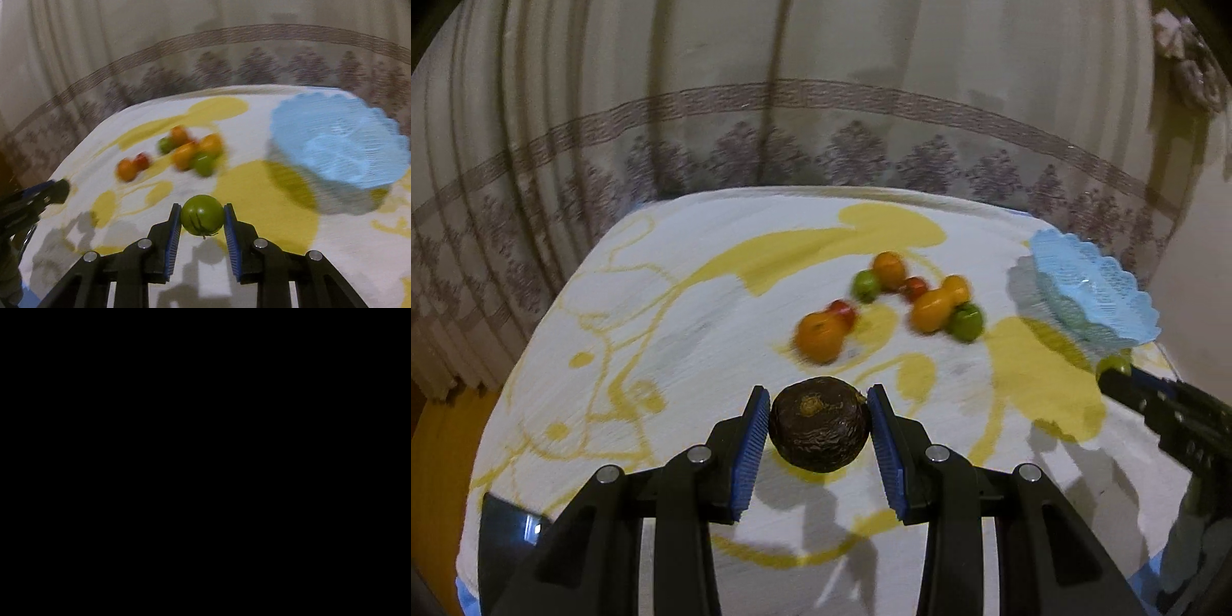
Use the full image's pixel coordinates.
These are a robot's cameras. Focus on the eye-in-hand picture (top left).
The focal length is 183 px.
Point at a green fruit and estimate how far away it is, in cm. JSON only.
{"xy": [202, 215], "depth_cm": 10.9}
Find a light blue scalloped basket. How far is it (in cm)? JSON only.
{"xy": [339, 144], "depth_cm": 22.6}
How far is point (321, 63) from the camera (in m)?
0.397
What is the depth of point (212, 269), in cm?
16.0
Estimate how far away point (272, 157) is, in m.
0.256
